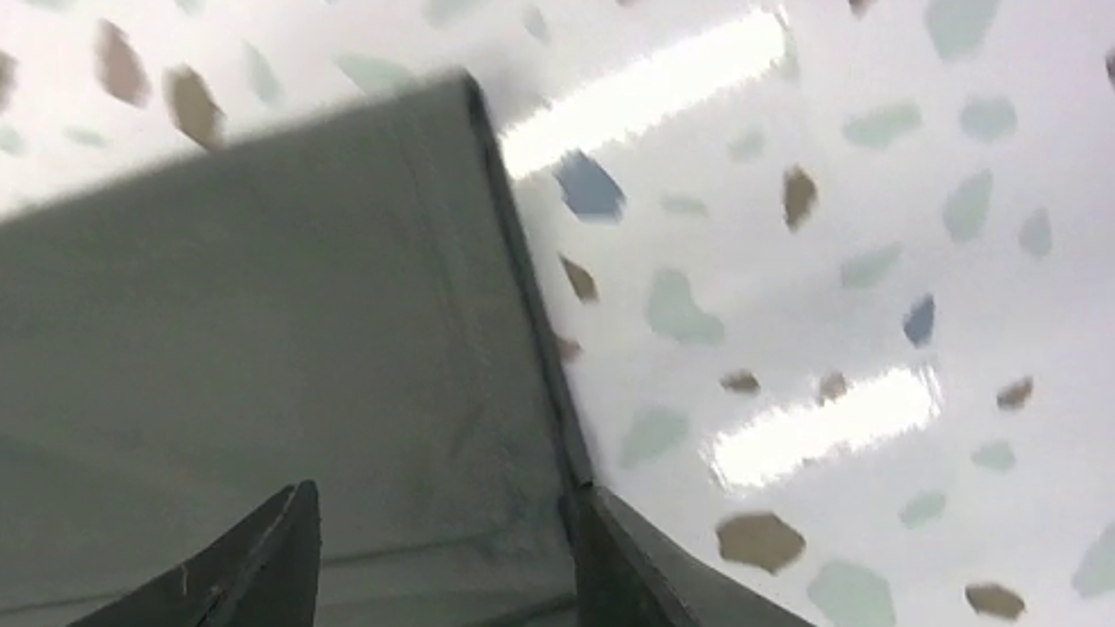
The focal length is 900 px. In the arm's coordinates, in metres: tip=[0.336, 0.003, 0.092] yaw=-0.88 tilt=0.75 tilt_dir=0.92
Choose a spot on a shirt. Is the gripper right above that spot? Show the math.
Shirt: pixel (162, 364)
Where the gripper would land: (513, 421)
Offset right in the picture ≈ -0.098 m
Offset up in the picture ≈ 0.012 m
Picture right, in the arm's axes = (cos(yaw), sin(yaw)) = (cos(-0.88), sin(-0.88)) = (0.637, -0.771)
Picture up, in the arm's axes = (-sin(yaw), cos(yaw)) = (0.771, 0.637)
Move = offset right × picture right + offset up × picture up = -0.098 × (0.637, -0.771) + 0.012 × (0.771, 0.637) = (-0.053, 0.083) m
Goal = tip + move = (0.336, 0.003) + (-0.053, 0.083) = (0.283, 0.086) m
Distance to move = √((-0.053)² + 0.083²) = 0.098 m
Lined up (within 0.02 m)? 0.098 ≥ 0.02, so no
